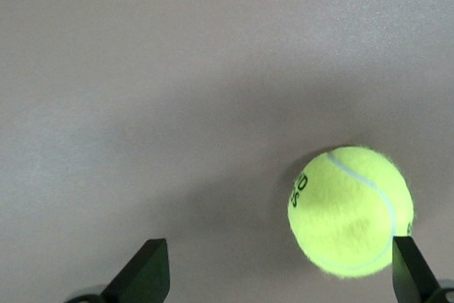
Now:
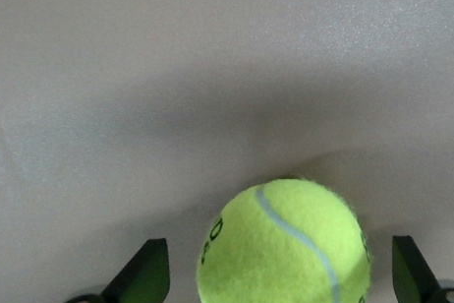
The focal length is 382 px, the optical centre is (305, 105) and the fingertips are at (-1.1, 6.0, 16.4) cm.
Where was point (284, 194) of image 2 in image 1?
[350, 155]
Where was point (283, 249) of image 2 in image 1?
[356, 190]
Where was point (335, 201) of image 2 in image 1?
[384, 158]
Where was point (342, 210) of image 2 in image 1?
[390, 164]
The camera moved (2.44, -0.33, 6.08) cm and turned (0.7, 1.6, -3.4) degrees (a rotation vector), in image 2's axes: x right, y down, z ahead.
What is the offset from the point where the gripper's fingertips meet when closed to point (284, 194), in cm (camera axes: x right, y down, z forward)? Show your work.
In image 1: (350, 155)
Lens distortion: small
Corrected for the turn = (350, 155) rotated by (-0.7, -1.6, 3.4) degrees = (336, 162)
Disparity in x = 336 − 284 = 52 px
Pixels from centre = 336 − 305 = 31 px
Depth = (focal length × move right − pixels from centre × move ahead) / disparity = (382 × 2.44 − 31 × 6.08) / 52 = (932.08 − 188.48) / 52 = 743.6 / 52 = 14.3 cm
Right of the camera = (x − centre x) × depth / focal length = (284 − 305) × 14.3 / 382 = -0.8 cm
Down from the camera = (y − centre y) × depth / focal length = (194 − 105) × 14.3 / 382 = 3.3 cm
Offset = (right, down, depth) − fingertips = (-0.8, 3.3, 14.3) − (-1.1, 6.0, 16.4) = (0.3, -2.7, -2.1) cm
Between the fingers? no
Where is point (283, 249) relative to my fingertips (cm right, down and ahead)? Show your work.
In image 1: (356, 190)
Lens distortion: small
Corrected for the turn = (356, 190) rotated by (-0.7, -1.6, 3.4) degrees = (340, 197)
Disparity in x = 340 − 283 = 57 px
Pixels from centre = 340 − 305 = 35 px
Depth = (focal length × move right − pixels from centre × move ahead) / disparity = (382 × 2.44 − 35 × 6.08) / 57 = (932.08 − 212.8) / 57 = 719.28 / 57 = 12.6 cm
Right of the camera = (x − centre x) × depth / focal length = (283 − 305) × 12.6 / 382 = -0.7 cm
Down from the camera = (y − centre y) × depth / focal length = (249 − 105) × 12.6 / 382 = 4.7 cm
Offset = (right, down, depth) − fingertips = (-0.7, 4.7, 12.6) − (-1.1, 6.0, 16.4) = (0.4, -1.3, -3.8) cm
Between the fingers? maybe
